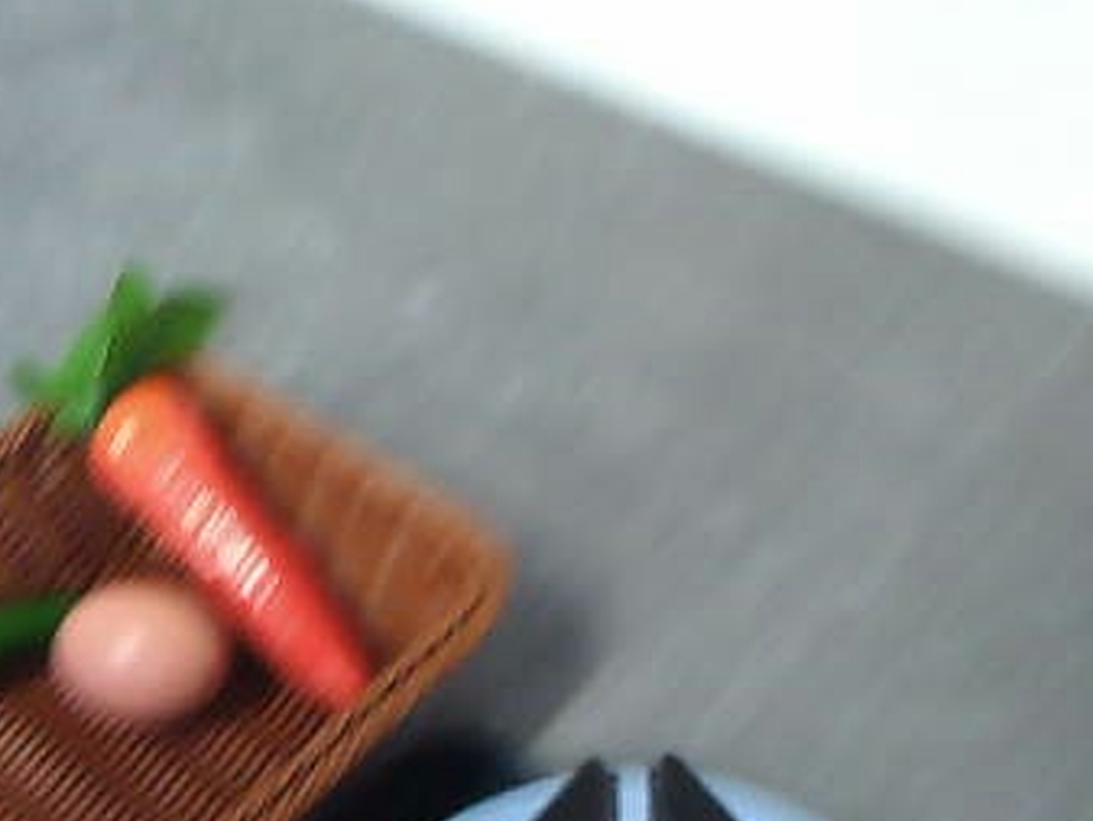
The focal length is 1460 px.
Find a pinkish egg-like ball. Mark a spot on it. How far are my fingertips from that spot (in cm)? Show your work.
Where the fingertips would meet: pixel (637, 801), depth: about 12.3 cm
Pinkish egg-like ball: pixel (141, 650), depth: about 47.8 cm
Forward = object depth - fingertip depth = 47.8 - 12.3 = 35.5 cm
Right of the fingertips: about -15.9 cm
Down from the fingertips: about 3.6 cm
Distance = sqrt(forward^2 + right^2 + down^2) = sqrt(35.5^2 + (-15.9)^2 + 3.6^2) = 39.1 cm
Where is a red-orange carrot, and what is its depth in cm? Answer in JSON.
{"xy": [163, 462], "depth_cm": 50.8}
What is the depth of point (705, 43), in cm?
78.0
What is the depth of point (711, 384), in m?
0.665
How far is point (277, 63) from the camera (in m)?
0.867
